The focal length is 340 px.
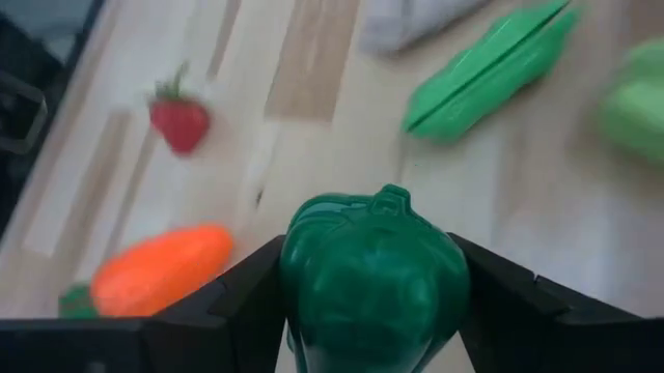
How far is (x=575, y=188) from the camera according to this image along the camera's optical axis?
14.8 cm

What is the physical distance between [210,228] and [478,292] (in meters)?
0.134

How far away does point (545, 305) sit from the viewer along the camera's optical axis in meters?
0.061

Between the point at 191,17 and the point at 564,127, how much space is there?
258 mm

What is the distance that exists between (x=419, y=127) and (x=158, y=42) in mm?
222

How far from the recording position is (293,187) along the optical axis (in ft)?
0.616

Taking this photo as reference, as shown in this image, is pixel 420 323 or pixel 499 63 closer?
pixel 420 323

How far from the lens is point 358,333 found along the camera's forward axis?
2.75 inches

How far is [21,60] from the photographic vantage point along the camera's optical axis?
9.73 inches

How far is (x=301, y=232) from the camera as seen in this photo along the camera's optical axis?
8.4 cm

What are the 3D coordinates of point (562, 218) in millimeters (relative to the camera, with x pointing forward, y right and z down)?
(146, 100, 13)

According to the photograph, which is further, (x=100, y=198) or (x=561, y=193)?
(x=100, y=198)

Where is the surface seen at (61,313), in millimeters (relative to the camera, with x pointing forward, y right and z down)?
(164, -134, 62)

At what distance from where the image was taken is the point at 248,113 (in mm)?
211

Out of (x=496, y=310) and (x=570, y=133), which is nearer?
(x=496, y=310)

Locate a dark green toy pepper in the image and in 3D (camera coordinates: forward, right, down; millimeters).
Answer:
(375,280), at (69, 9, 19)

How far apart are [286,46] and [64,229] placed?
0.642ft

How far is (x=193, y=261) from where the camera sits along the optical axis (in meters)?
0.163
